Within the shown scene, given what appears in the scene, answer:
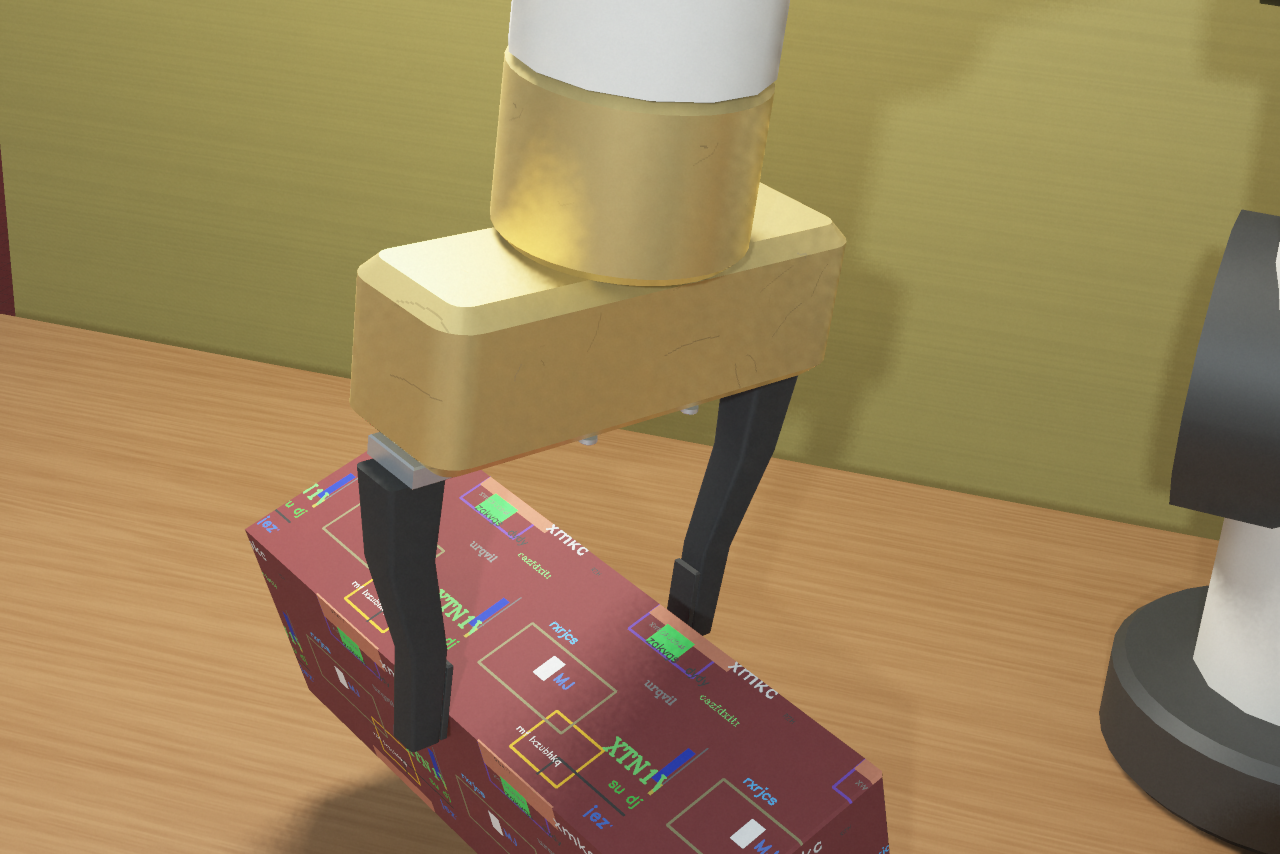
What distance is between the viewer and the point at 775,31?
1.387 ft

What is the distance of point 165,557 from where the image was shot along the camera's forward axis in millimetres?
751

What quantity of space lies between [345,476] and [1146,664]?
11.47 inches

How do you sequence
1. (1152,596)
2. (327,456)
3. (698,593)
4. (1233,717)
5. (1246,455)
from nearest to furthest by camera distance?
1. (698,593)
2. (1246,455)
3. (1233,717)
4. (1152,596)
5. (327,456)

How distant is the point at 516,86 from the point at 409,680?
0.507 ft

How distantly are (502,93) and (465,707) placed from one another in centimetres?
16.3

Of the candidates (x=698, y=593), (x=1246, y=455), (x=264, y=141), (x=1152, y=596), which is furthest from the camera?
(x=264, y=141)

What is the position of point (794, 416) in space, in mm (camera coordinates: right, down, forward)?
(86, -6, 1038)

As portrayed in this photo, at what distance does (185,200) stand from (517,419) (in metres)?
0.72

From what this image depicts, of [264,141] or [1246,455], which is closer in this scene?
[1246,455]

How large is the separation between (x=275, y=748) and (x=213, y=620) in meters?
0.09

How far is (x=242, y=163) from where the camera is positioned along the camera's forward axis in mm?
1075

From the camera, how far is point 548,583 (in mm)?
522

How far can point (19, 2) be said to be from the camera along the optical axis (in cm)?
107.5

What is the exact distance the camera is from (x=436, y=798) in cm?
55.0

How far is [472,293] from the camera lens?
0.42 m

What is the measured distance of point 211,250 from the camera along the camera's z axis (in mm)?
1105

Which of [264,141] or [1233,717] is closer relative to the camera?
[1233,717]

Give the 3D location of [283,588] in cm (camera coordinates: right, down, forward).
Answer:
(-10.7, 4.8, 55.9)

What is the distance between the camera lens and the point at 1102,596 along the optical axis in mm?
770

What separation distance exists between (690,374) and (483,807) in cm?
13.9

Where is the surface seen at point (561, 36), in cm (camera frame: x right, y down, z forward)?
(-1.7, -8.6, 41.1)
